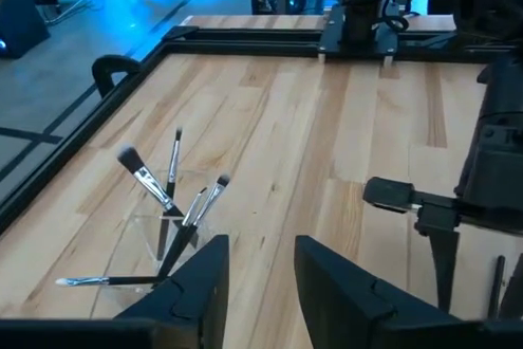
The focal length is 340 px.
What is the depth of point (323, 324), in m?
0.082
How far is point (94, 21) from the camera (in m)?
3.549
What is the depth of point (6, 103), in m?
2.568
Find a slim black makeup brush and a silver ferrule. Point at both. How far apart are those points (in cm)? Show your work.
Slim black makeup brush: at (186, 232), depth ≈ 29.0 cm
Silver ferrule: at (144, 177), depth ≈ 31.5 cm
Difference across the image ≈ 6.4 cm
Depth difference = 31.5 − 29.0 = 2.5 cm
Total distance = √(difference across the image² + depth difference²) = √(6.4² + 2.5²) = 6.9 cm
